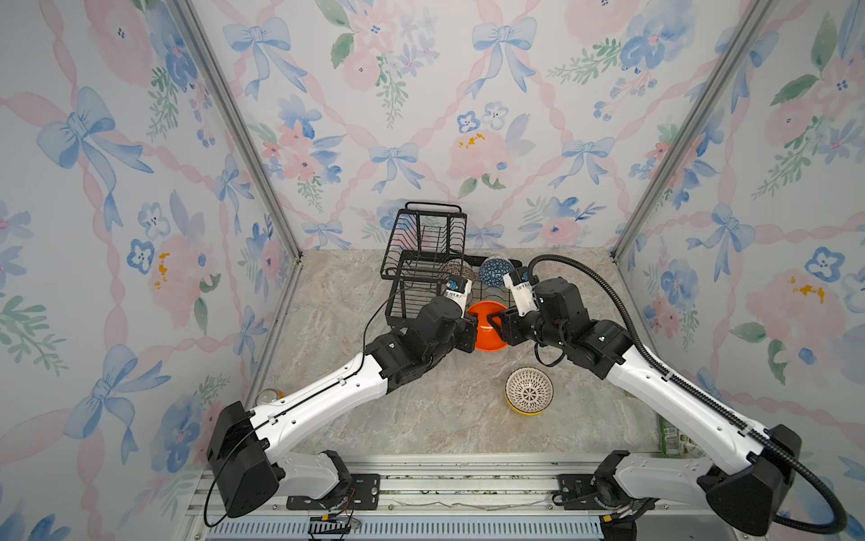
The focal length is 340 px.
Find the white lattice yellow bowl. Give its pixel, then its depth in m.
(528, 390), 0.868 m
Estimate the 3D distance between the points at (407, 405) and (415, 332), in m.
0.41
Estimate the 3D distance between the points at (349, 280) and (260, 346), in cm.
34.1
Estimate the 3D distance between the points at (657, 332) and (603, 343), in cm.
70.2
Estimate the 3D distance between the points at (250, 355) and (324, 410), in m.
0.66
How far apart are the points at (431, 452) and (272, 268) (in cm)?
77.1
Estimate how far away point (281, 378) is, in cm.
92.5
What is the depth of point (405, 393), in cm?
89.9
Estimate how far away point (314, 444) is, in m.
0.82
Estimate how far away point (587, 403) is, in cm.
88.7
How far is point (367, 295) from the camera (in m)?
1.11
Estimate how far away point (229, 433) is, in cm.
41.3
